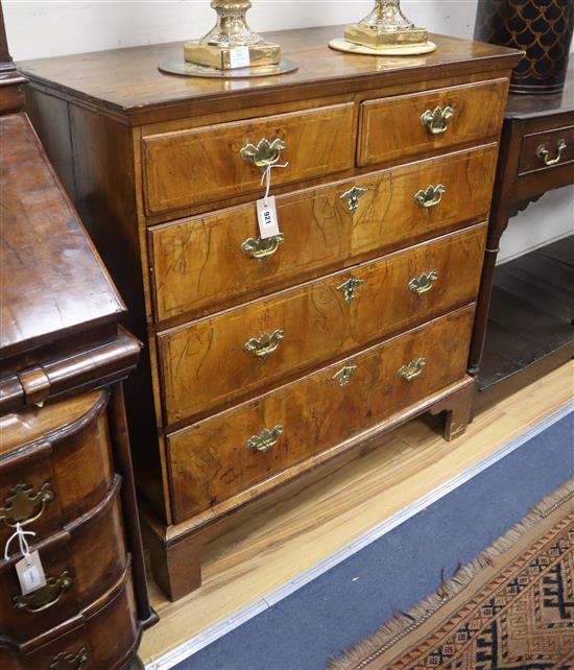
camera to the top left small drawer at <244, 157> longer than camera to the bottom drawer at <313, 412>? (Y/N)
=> N.
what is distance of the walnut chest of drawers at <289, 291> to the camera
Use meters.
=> ~2.11 meters.
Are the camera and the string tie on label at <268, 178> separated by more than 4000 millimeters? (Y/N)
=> N.
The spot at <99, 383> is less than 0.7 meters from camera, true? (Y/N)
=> N.
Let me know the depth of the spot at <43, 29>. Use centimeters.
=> ~215 centimeters.
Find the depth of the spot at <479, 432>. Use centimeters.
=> ~280 centimeters.
